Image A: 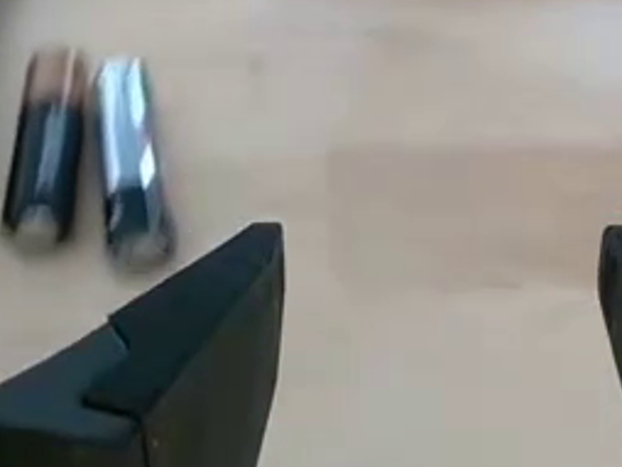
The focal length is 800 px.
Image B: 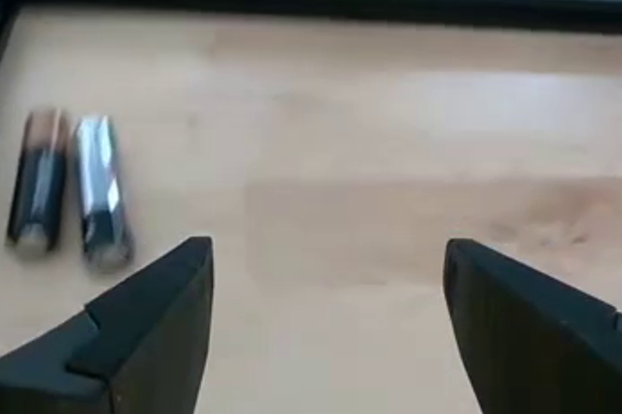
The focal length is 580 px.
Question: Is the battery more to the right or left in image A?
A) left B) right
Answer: A

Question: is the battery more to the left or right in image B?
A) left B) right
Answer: A

